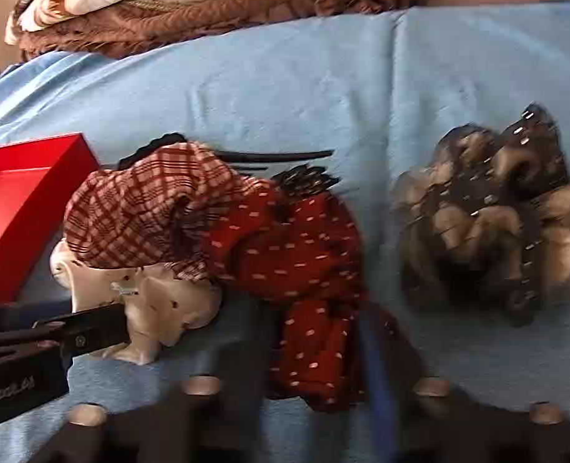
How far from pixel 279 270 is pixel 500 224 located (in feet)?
0.26

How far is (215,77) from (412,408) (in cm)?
34.4

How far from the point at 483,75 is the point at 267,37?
0.24 m

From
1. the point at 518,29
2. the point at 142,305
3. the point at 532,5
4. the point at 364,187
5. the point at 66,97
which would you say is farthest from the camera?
the point at 66,97

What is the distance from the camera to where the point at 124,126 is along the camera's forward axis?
0.33 metres

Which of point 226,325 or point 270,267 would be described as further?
point 226,325

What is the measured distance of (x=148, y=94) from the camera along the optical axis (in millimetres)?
366

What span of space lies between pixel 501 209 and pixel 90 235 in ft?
0.49

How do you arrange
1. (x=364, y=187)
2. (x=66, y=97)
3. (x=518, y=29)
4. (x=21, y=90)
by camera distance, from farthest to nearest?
(x=21, y=90)
(x=66, y=97)
(x=518, y=29)
(x=364, y=187)

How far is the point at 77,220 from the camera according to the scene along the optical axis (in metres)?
0.13

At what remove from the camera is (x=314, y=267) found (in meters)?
0.12

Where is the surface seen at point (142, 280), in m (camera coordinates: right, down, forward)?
(-0.063, 0.022, 0.161)

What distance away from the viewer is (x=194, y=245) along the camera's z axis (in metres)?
0.13

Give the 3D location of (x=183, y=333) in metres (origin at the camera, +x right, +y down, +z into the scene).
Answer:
(-0.049, 0.049, 0.175)

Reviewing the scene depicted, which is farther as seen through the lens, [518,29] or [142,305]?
[518,29]

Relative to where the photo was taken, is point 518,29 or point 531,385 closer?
point 531,385

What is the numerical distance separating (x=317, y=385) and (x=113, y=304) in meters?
0.10

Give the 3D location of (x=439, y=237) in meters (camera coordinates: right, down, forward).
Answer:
(0.055, 0.003, 0.129)

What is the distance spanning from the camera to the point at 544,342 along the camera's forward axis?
12.5cm

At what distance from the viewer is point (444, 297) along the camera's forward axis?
13.7cm

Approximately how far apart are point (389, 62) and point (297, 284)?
0.807ft

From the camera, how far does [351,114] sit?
0.831 feet

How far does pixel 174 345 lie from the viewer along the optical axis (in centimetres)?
17.3
